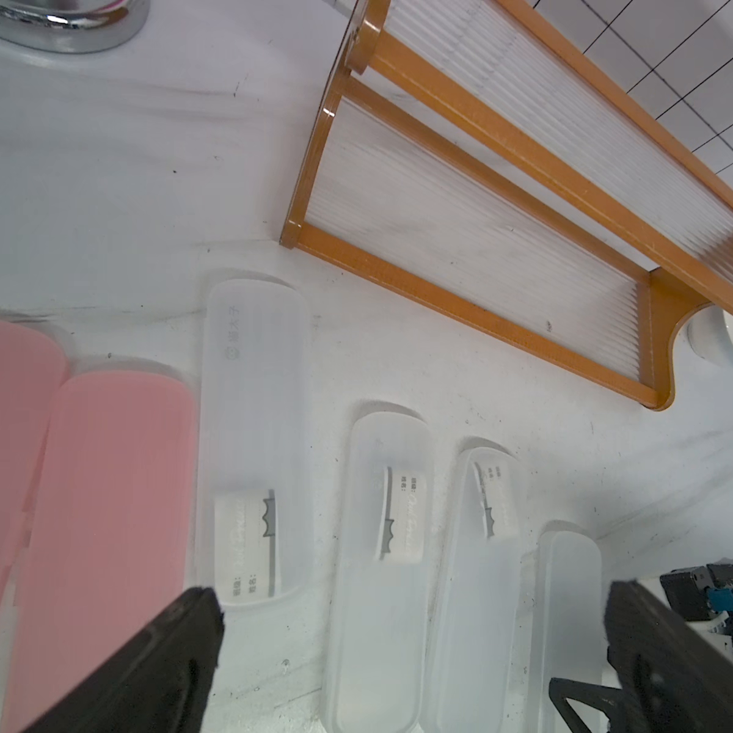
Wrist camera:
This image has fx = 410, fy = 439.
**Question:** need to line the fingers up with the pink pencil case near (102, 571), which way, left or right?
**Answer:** Left

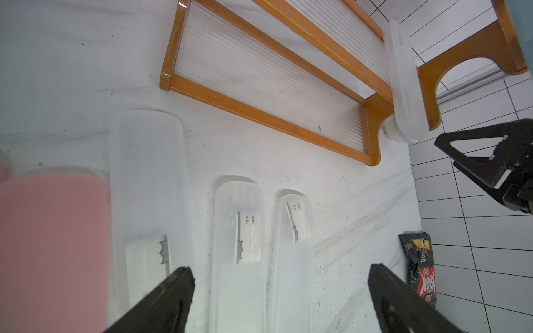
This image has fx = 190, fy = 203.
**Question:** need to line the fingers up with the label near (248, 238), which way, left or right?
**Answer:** Left

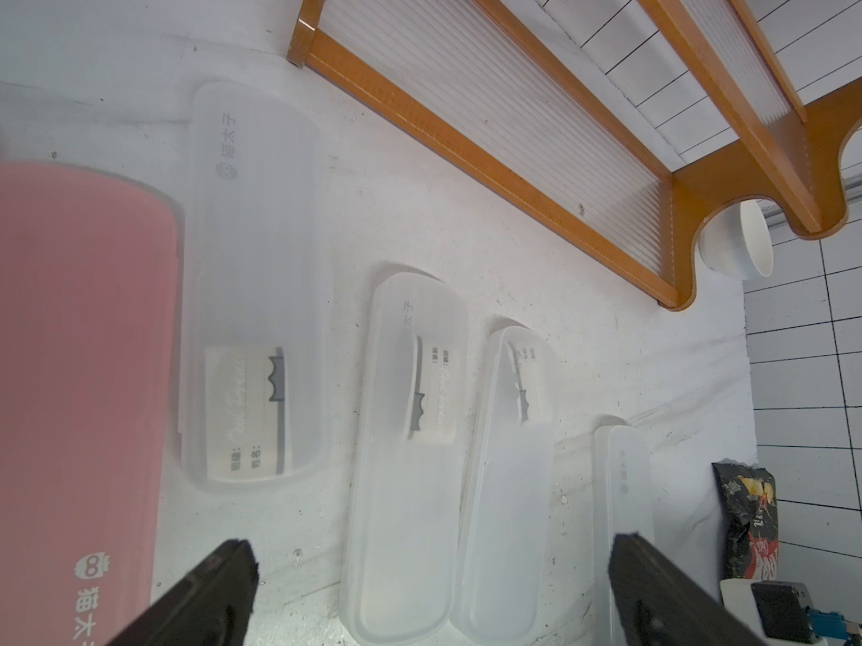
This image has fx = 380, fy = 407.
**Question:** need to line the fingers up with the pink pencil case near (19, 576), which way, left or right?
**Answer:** Left

